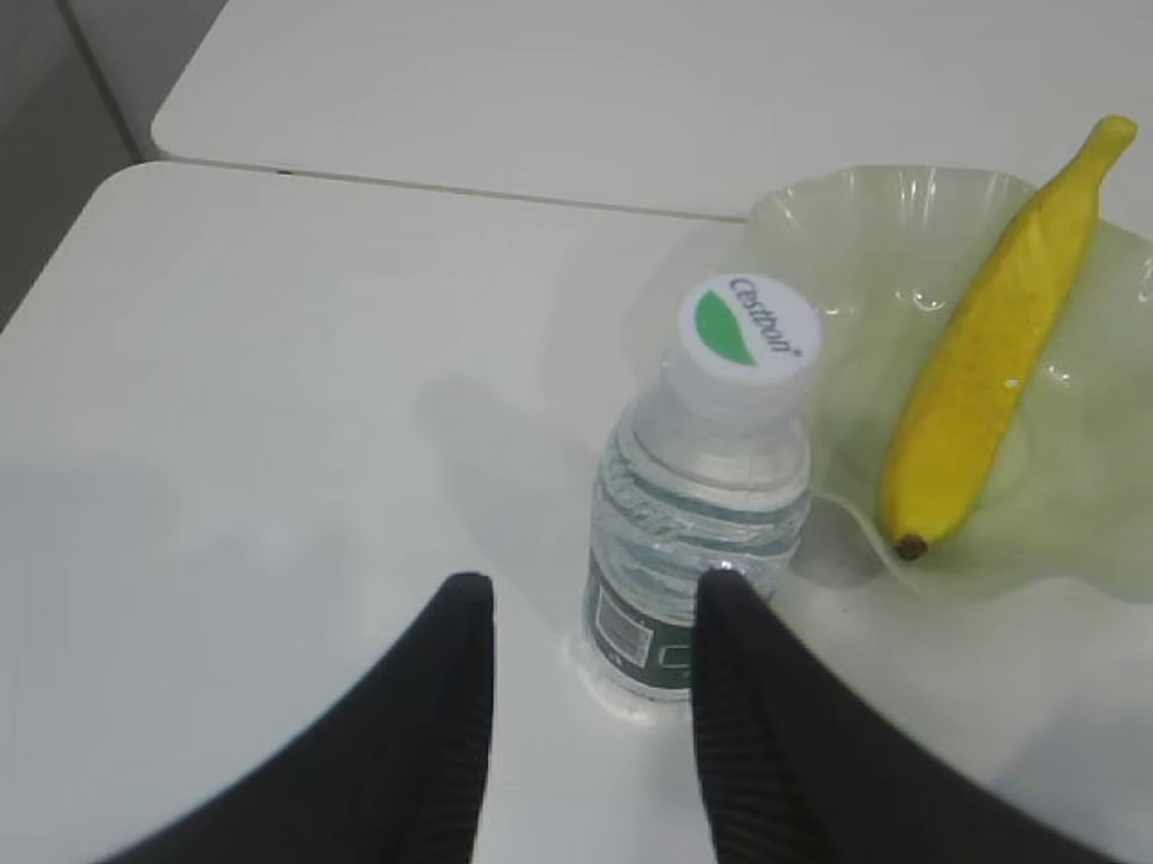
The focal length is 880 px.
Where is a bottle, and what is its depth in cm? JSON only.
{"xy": [703, 481], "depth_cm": 21.7}
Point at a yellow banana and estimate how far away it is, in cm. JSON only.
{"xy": [970, 386], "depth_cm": 36.5}
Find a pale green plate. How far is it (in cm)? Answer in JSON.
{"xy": [883, 243], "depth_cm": 41.9}
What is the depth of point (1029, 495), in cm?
37.2
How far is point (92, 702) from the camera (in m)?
0.311
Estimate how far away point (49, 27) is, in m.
1.072
